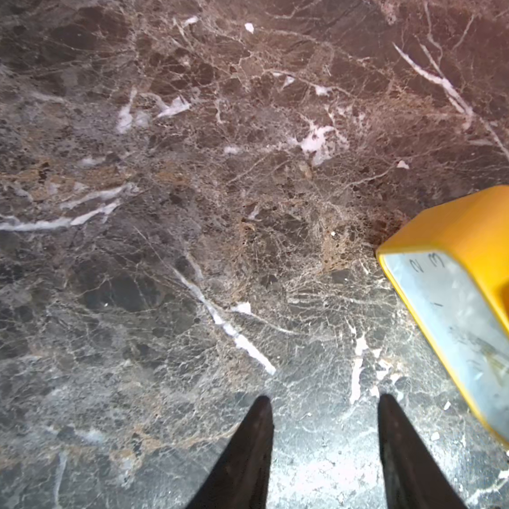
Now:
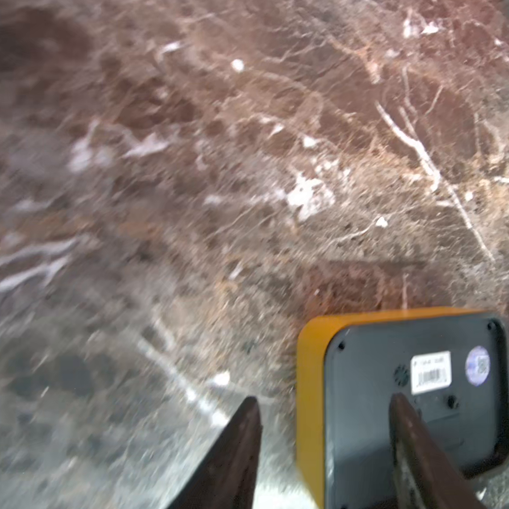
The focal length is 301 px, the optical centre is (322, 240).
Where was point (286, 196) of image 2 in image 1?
[299, 144]
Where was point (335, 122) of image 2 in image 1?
[348, 68]
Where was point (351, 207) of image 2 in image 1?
[368, 151]
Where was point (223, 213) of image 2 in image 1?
[240, 162]
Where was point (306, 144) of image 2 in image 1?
[318, 93]
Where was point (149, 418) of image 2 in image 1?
[183, 335]
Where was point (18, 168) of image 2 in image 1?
[81, 133]
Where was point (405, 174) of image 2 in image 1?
[429, 114]
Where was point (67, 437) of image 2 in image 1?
[122, 343]
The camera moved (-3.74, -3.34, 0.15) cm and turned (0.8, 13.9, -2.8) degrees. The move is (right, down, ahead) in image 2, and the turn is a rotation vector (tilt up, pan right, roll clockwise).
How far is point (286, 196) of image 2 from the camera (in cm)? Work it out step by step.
Same point in image 1: (299, 144)
Lens distortion: small, but non-square pixels can throw off triangulation
Depth by eye ≈ 19.2 cm
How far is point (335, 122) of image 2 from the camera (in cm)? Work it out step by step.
Same point in image 1: (348, 68)
Lens distortion: small, but non-square pixels can throw off triangulation
Depth by eye ≈ 21.3 cm
